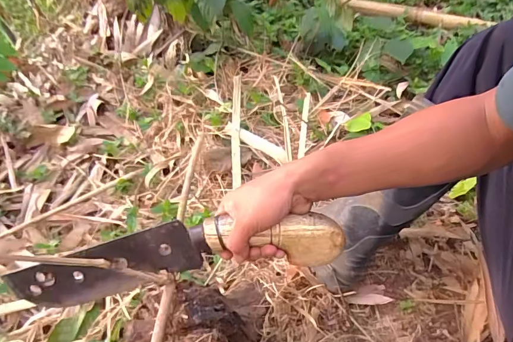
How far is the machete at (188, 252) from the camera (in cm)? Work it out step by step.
Endpoints: (6, 282), (341, 228)
Physical span: about 38.8 cm
Span in pixels = sqrt((341 - 6)^2 + (282 - 228)^2) = 339 px
Focal length: about 380 px
Distance from the camera = focal length * physical span / span in pixels = 380 * 38.8 / 339 = 43.5 cm
